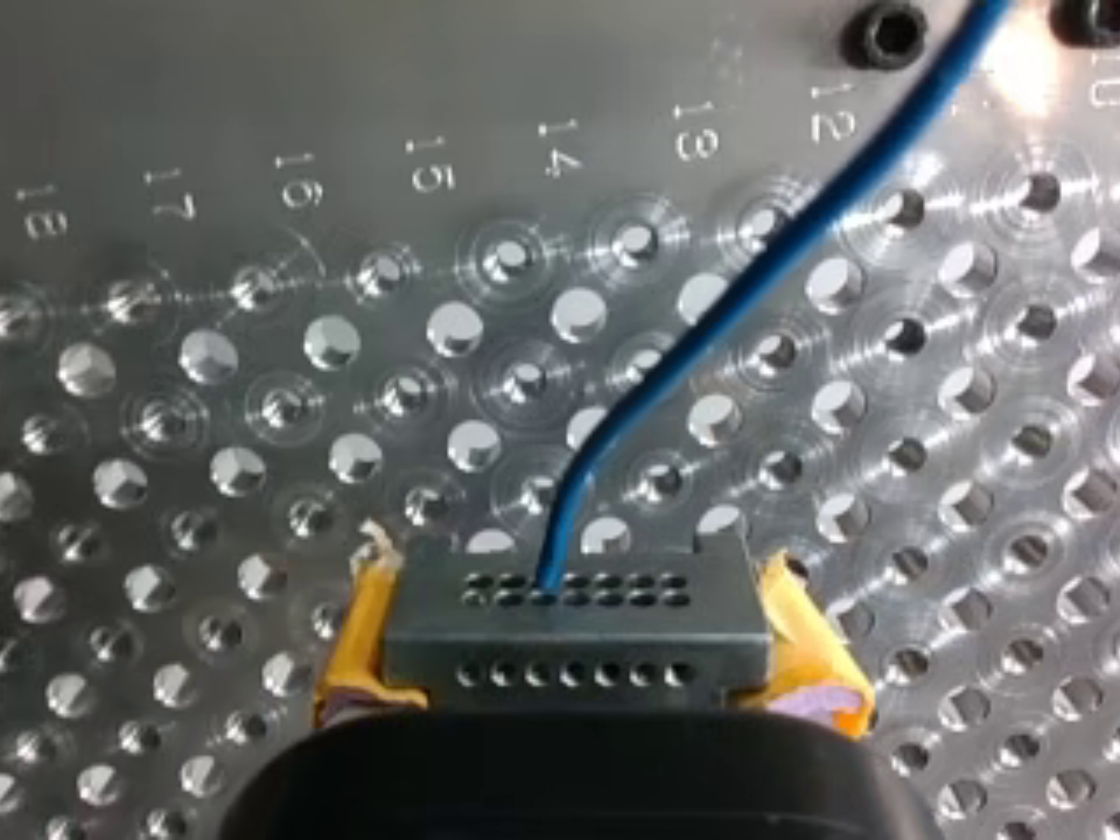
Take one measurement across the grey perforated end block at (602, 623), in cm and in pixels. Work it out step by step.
Real size ≈ 3.9 cm
Edge pixels: (390, 623), (764, 623)
Apparent size = 764 − 390 = 374 px
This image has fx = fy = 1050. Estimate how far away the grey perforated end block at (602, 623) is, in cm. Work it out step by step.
Depth = focal length × real size ÷ apparent size = 1050 × 3.9 ÷ 374 = 10.9 cm
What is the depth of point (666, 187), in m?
0.159
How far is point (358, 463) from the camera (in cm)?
17.6
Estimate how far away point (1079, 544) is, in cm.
17.9
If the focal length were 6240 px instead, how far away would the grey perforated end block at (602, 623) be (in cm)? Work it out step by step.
Depth = focal length × real size ÷ apparent size = 6240 × 3.9 ÷ 374 = 65.1 cm
